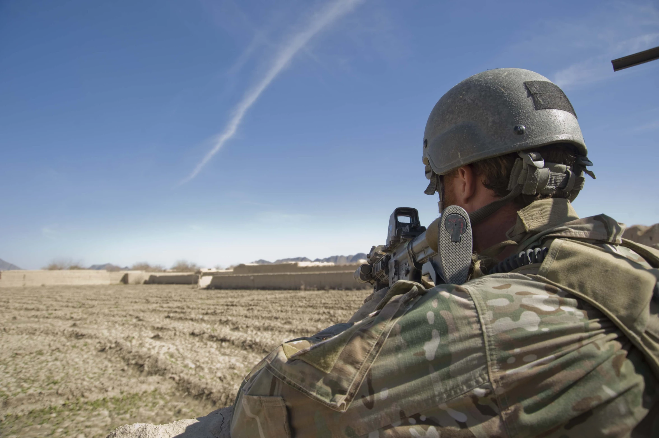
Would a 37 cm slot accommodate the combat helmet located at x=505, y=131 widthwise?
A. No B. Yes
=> B.
